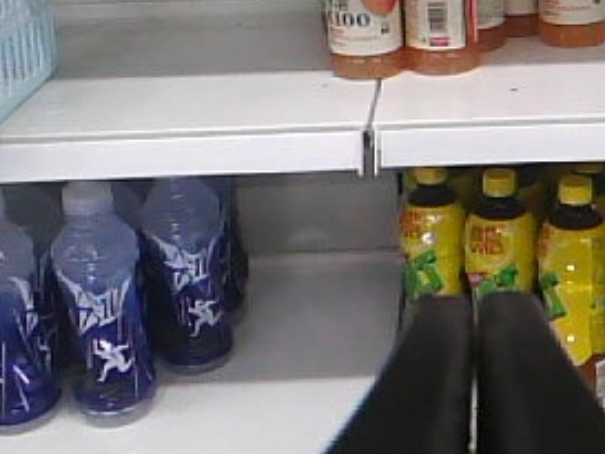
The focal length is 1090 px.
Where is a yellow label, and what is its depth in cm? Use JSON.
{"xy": [431, 229], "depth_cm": 98.3}
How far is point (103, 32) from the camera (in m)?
1.092
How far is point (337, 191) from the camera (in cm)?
123.9
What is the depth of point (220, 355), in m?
1.063
